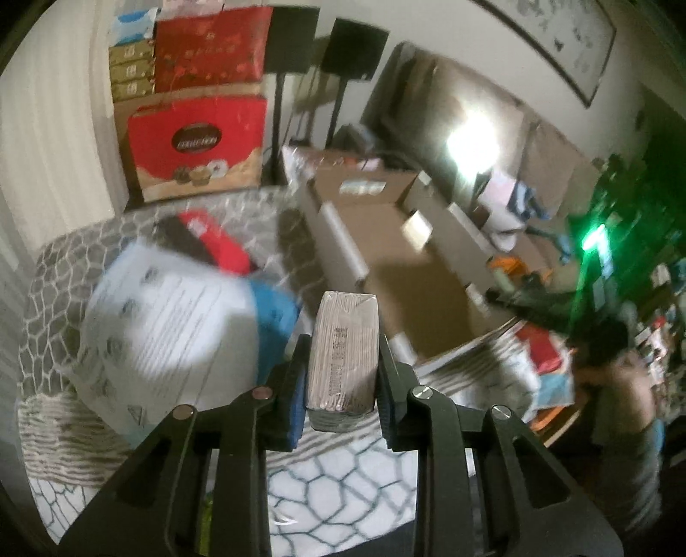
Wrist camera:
Using depth, how far is the spot at x=389, y=177 from the spot at x=312, y=255?
(a) 10.1 cm
(b) 6.3 cm
(c) 16.3 cm
c
whether the spot at x=481, y=366 is farther from the viewer than the spot at x=465, y=269
(a) Yes
(b) No
b
Depth to the spot at x=312, y=255, please.
(a) 29.6 cm
(b) 55.7 cm
a
